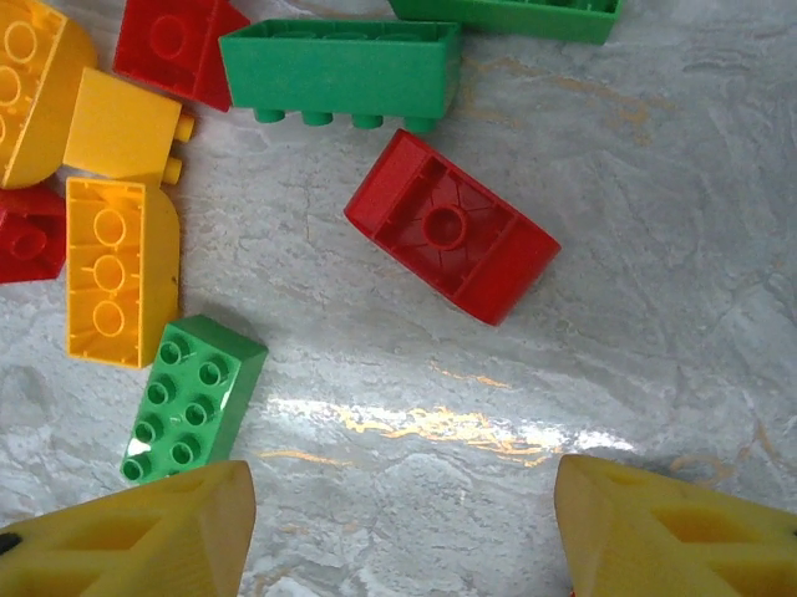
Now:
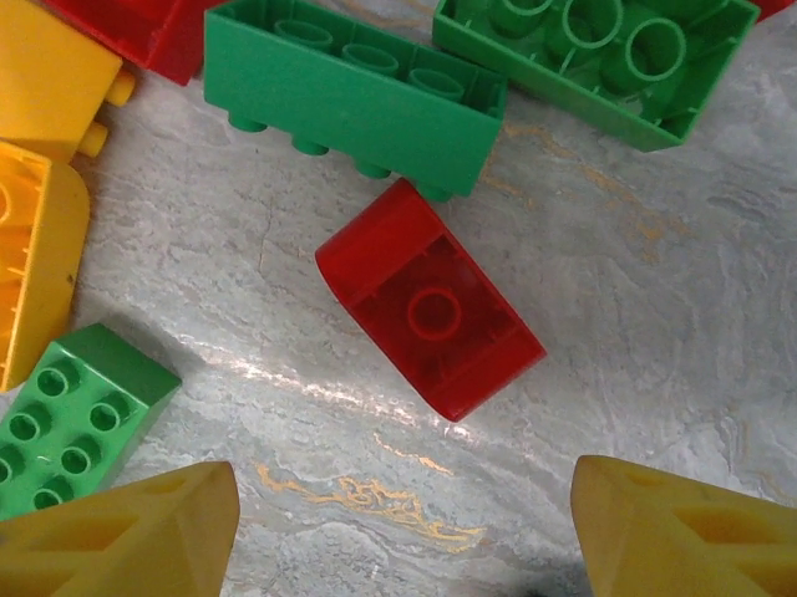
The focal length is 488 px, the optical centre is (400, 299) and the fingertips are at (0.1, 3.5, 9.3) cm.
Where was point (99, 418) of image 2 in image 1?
[206, 376]
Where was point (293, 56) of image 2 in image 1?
[284, 48]
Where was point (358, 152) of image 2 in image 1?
[351, 108]
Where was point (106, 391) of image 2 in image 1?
[209, 354]
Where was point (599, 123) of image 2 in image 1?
[551, 33]
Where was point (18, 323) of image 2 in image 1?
[141, 312]
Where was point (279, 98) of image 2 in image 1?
[283, 84]
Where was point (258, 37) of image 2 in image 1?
[257, 44]
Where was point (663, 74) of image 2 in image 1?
out of view
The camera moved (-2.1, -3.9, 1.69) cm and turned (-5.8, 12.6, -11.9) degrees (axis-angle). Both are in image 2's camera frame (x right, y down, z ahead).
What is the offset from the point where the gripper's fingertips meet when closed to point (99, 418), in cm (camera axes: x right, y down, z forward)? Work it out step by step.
Same point in image 1: (206, 376)
Lens distortion: small
Without the rotation = (206, 376) rotated by (5.8, -12.6, 11.9) degrees = (62, 274)
Disparity in y = 274 - 418 = -144 px
Pixels from centre = 274 - 299 = -25 px
Depth = (focal length × move down - pixels from centre × move ahead) / disparity = (488 × (-3.9) - (-25) × 1.69) / (-144) = (-1903.2 - (-42.25)) / (-144) = -1860.95 / (-144) = 12.9 cm
Right of the camera ≈ -8.1 cm
Down from the camera ≈ 3.2 cm
From the fingertips = (right, down, depth) - fingertips = (-8.1, 3.2, 12.9) - (0.1, 3.5, 9.3) = (-8.2, -0.3, 3.6) cm
If I closed now, would that point be between the fingertips? no
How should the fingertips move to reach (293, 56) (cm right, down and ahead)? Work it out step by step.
Same point in image 1: (284, 48)
Lens distortion: small
Without the rotation = (284, 48) rotated by (5.8, -12.6, 11.9) degrees = (221, -73)
Disparity in y = -73 - 56 = -129 px
Pixels from centre = -73 - 299 = -372 px
Depth = (focal length × move down - pixels from centre × move ahead) / disparity = (488 × (-3.9) - (-372) × 1.69) / (-129) = (-1903.2 - (-628.68)) / (-129) = -1274.52 / (-129) = 9.9 cm
Right of the camera = (x - centre x) × depth / focal length = (293 - 400) × 9.9 / 488 = -2.2 cm
Down from the camera = (y - centre y) × depth / focal length = (56 - 299) × 9.9 / 488 = -4.9 cm
From the fingertips = (right, down, depth) - fingertips = (-2.2, -4.9, 9.9) - (0.1, 3.5, 9.3) = (-2.3, -8.4, 0.6) cm
If I closed now, would that point be between the fingertips? no
